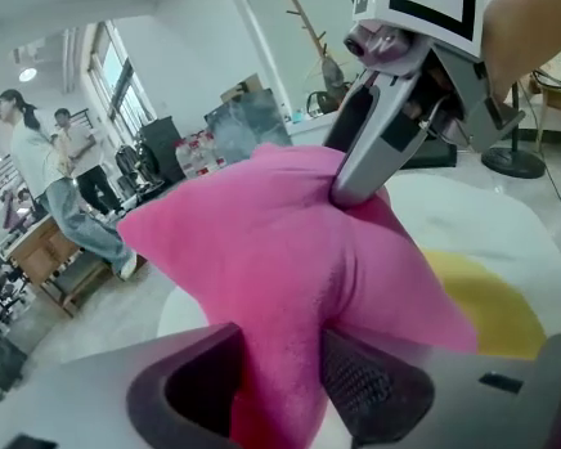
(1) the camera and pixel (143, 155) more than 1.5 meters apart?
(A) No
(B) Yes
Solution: B
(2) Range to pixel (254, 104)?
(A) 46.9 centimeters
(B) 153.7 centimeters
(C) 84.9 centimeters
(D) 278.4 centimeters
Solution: B
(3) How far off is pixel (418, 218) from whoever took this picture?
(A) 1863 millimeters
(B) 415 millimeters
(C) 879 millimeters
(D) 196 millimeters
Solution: B
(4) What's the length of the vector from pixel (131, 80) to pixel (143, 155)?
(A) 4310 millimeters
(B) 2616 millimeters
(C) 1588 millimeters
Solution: B
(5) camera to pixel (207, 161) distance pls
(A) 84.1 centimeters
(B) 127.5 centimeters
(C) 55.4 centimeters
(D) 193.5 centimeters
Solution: D
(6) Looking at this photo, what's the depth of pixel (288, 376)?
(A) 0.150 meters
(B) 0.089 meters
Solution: B
